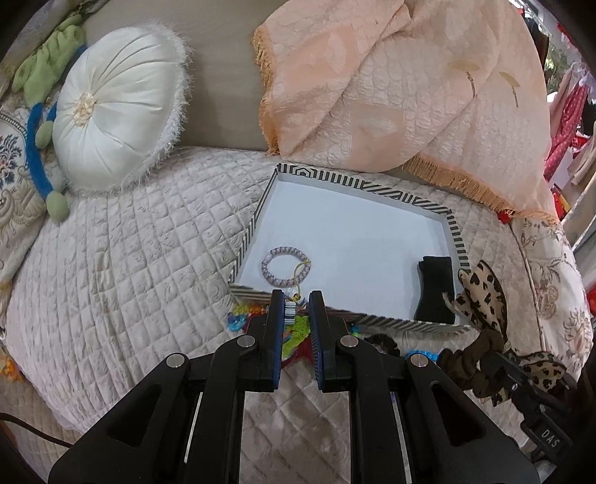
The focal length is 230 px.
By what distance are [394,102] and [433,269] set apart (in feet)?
0.957

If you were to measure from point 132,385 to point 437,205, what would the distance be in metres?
0.537

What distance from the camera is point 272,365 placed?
0.071 metres

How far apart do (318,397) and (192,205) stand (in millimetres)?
330

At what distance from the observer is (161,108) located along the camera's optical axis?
0.294m

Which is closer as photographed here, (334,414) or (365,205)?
(334,414)

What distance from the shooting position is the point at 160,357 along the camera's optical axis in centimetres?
20.9

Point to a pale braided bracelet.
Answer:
[284, 266]

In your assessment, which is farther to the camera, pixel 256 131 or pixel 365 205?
pixel 256 131

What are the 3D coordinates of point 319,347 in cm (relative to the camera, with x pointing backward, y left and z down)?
(-7.8, -0.9, 3.8)

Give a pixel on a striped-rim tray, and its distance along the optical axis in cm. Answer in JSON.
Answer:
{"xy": [452, 231], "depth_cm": 33.7}

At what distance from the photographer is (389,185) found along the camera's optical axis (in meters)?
0.431

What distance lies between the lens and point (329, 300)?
0.271 m

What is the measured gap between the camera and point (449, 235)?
0.343 meters

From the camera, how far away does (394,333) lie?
25.5cm

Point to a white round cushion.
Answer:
(115, 111)

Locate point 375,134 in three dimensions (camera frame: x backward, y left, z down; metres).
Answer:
(-0.370, -0.147, -0.201)

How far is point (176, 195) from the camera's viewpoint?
1.176ft

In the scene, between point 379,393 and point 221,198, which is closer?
point 379,393

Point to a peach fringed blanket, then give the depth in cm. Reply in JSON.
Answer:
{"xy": [409, 93], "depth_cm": 30.6}

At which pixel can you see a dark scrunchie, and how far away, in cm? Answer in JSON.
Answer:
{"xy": [383, 341], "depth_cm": 24.1}

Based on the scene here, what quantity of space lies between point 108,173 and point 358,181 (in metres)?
0.456
